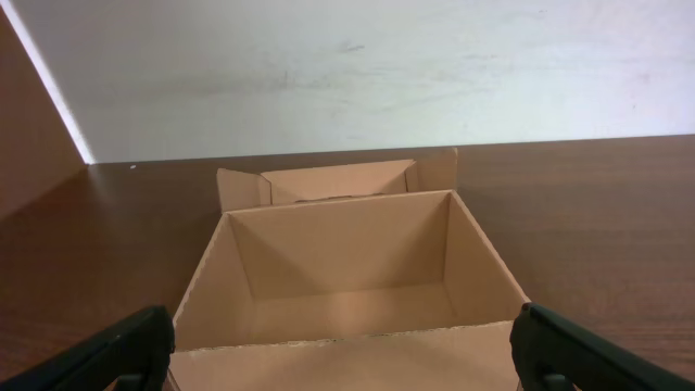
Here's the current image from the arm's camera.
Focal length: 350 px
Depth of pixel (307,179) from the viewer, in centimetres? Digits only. 42.5
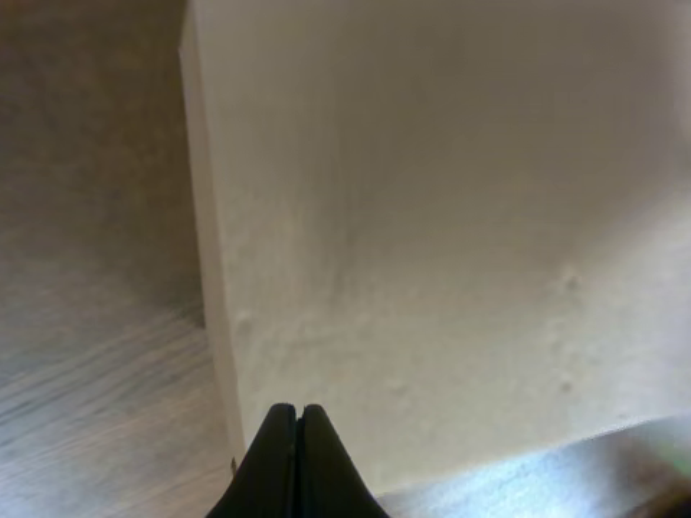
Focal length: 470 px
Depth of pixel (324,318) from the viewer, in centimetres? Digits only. 12.6
